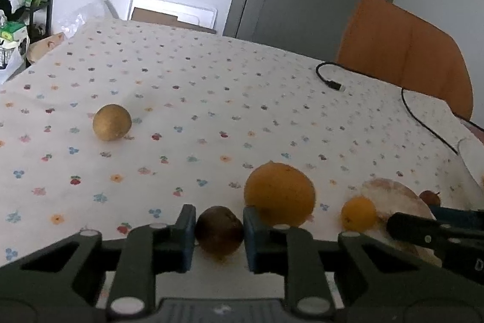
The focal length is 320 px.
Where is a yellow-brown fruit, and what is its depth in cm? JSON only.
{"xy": [282, 194], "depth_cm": 17.2}
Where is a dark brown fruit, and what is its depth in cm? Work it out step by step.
Location: (218, 230)
Endpoints: (201, 214), (236, 250)
Size in the image = √((236 − 201)² + (250 − 214)²) = 50 px
True size ≈ 2.3 cm
Distance = focal length × true size ÷ size in the image = 320 × 2.3 ÷ 50 = 14.7 cm
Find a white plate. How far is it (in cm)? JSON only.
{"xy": [479, 159], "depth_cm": 31.9}
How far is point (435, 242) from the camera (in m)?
0.152
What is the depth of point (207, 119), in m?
0.274
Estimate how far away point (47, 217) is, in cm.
15.0
